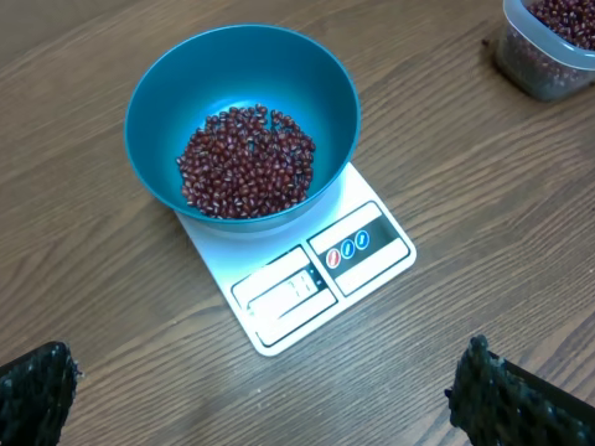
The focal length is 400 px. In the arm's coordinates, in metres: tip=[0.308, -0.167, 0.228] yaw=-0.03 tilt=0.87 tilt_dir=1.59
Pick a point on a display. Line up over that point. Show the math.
Display: at (282, 288)
Going straight down, the gripper lands at: (286, 390)
Offset right in the image ≈ -0.002 m
Offset up in the image ≈ 0.075 m
Image right, in the arm's axes = (cos(yaw), sin(yaw)) = (cos(-0.03), sin(-0.03)) = (1.000, -0.030)
Image up, in the arm's axes = (-sin(yaw), cos(yaw)) = (0.030, 1.000)
Move = offset right × image right + offset up × image up = -0.002 × (1.000, -0.030) + 0.075 × (0.030, 1.000) = (0.000, 0.075) m
Target = tip + move = (0.308, -0.167) + (0.000, 0.075) = (0.308, -0.092) m
Length of the move = √(0.000² + 0.075²) = 0.075 m
Already lined up (within 0.02 m)? 0.075 ≥ 0.02, so no
